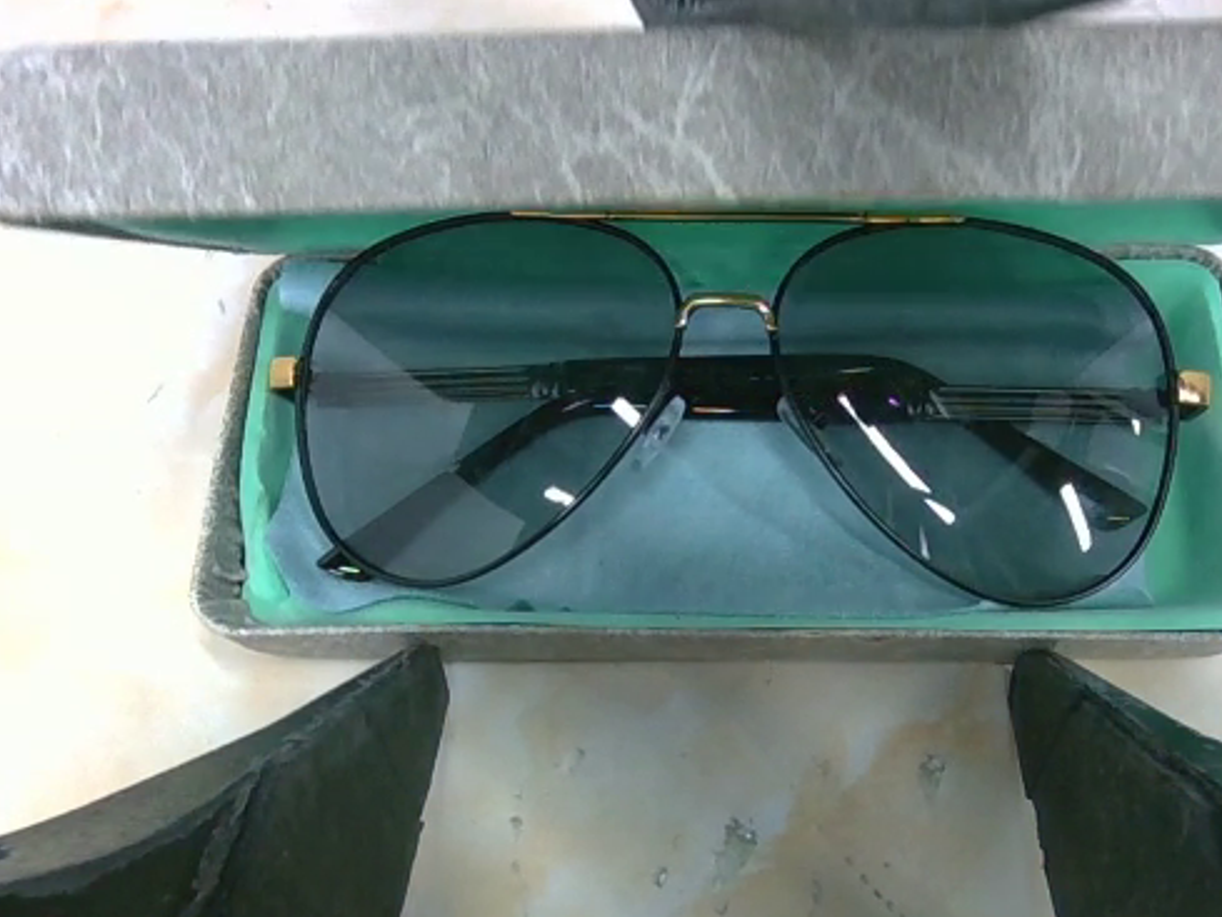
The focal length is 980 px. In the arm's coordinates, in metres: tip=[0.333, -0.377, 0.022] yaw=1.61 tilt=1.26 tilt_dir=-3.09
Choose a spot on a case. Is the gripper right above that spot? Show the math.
Case: at (735, 113)
Where the gripper would land: (728, 679)
Gap right in the picture: about 0.004 m
Gap up in the picture: about 0.037 m
Picture right, in the arm's axes = (cos(yaw), sin(yaw)) = (cos(1.61), sin(1.61)) = (-0.039, 0.999)
Picture up, in the arm's axes = (-sin(yaw), cos(yaw)) = (-0.999, -0.039)
Move = gap right * picture right + gap up * picture up = 0.004 * (-0.039, 0.999) + 0.037 * (-0.999, -0.039) = (-0.037, 0.003) m
New position = tip + move = (0.333, -0.377) + (-0.037, 0.003) = (0.296, -0.374) m
Length of the move = sqrt((-0.037)^2 + 0.003^2) = 0.037 m
Lined up (within 0.02 m)? 0.037 >= 0.02, so no
